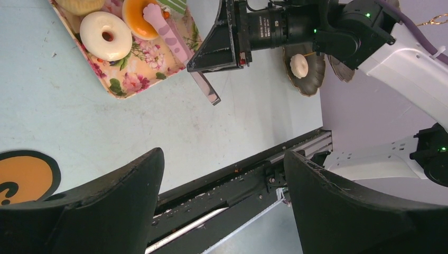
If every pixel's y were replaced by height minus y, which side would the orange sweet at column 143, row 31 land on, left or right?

left

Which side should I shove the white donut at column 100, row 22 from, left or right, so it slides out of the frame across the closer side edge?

right

